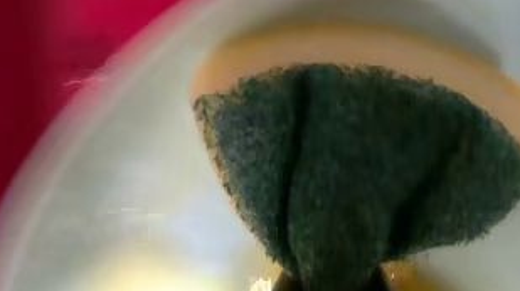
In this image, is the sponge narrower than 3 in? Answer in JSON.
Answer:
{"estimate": true}
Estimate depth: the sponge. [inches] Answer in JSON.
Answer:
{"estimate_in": 3.7}
